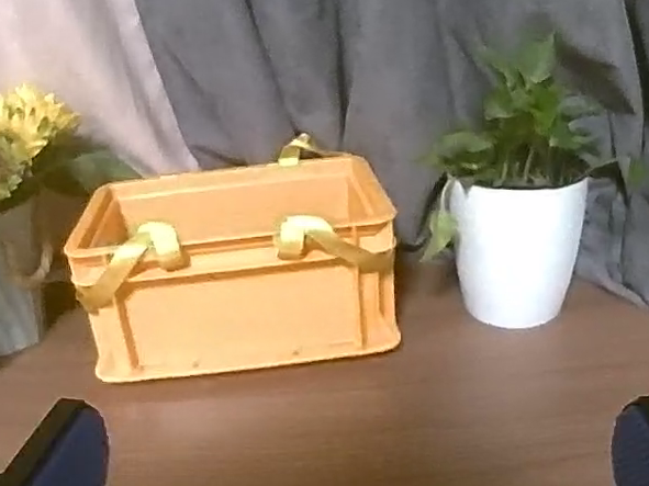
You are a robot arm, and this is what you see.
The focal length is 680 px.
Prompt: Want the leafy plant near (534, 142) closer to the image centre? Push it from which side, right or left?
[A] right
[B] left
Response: A

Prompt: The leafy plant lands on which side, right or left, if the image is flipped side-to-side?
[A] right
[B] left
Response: B

